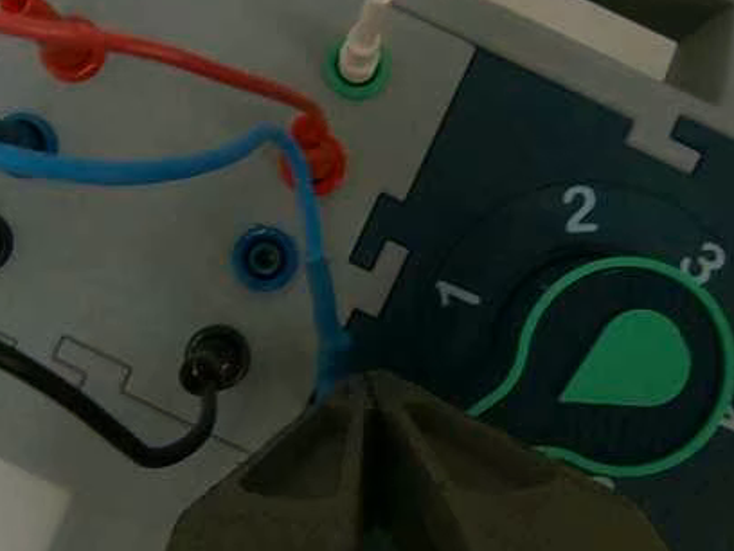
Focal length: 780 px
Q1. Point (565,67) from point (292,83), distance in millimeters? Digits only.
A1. 58

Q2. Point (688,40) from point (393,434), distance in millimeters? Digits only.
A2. 134

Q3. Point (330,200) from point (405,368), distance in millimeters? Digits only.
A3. 39

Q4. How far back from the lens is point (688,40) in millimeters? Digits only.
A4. 192

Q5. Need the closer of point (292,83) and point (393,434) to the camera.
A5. point (393,434)

